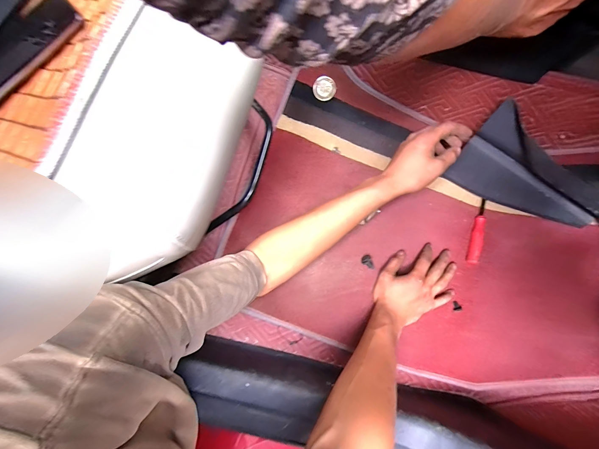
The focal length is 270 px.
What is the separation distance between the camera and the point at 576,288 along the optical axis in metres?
0.403

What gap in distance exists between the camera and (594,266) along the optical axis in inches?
15.67

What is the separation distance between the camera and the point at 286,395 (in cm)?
38.0

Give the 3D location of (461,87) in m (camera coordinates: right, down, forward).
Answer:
(0.269, -0.227, 0.445)

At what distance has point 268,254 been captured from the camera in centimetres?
36.7

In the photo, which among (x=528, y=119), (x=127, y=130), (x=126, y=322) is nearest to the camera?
(x=126, y=322)

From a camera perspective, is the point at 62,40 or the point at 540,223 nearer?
the point at 62,40

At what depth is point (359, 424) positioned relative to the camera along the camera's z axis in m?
0.277

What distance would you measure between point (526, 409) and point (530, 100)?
477 mm

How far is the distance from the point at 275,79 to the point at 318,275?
381 millimetres

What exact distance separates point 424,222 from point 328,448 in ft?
1.252

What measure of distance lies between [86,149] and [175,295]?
160mm

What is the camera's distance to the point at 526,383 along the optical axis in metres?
0.411

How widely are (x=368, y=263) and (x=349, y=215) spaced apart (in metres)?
0.145

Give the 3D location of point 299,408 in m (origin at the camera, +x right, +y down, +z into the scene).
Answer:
(0.000, 0.257, 0.374)

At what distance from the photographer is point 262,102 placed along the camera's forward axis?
492 mm

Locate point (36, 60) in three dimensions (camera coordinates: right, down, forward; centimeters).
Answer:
(-24.0, -15.0, 24.5)

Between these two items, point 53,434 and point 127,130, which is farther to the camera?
point 127,130

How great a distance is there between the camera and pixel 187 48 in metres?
0.344

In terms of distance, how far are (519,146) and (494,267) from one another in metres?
0.205

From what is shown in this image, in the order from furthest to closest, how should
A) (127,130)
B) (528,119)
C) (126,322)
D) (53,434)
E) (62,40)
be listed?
1. (528,119)
2. (127,130)
3. (62,40)
4. (126,322)
5. (53,434)

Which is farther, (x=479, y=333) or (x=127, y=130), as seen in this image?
(x=479, y=333)

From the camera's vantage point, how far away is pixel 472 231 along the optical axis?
0.498 m
